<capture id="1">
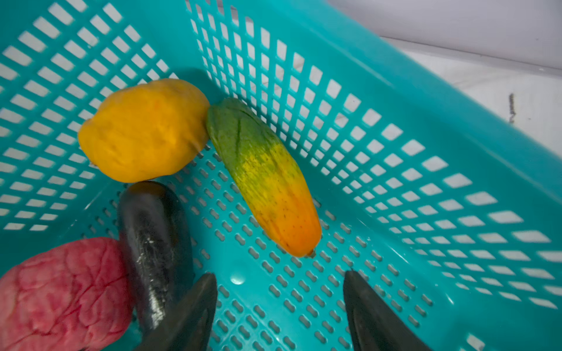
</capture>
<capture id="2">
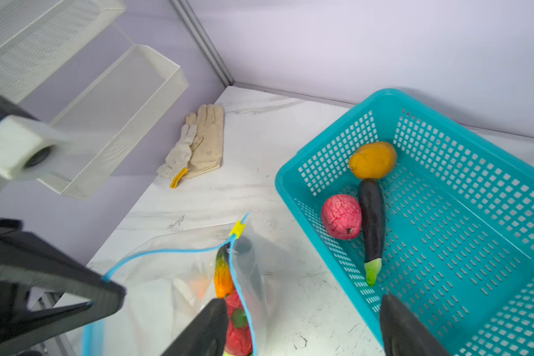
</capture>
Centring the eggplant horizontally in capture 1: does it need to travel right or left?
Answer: right
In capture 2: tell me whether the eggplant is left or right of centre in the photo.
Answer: right
